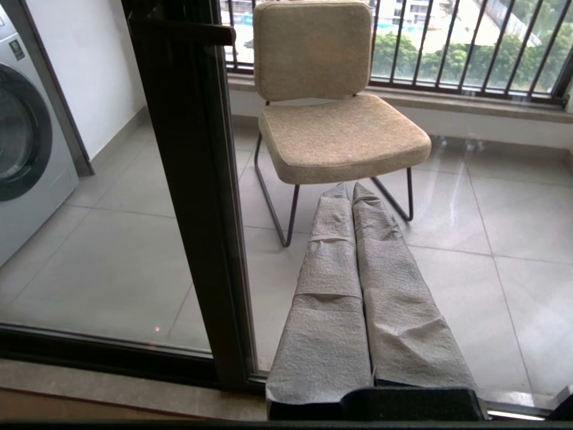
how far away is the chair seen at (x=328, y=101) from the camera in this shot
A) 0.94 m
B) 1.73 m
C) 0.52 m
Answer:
B
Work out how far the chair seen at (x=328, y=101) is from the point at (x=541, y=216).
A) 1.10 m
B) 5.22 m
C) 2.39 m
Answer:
A
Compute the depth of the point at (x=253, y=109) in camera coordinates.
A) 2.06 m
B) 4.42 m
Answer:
A
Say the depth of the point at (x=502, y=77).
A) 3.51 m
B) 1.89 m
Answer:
B
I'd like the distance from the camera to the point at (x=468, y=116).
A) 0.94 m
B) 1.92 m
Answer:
B
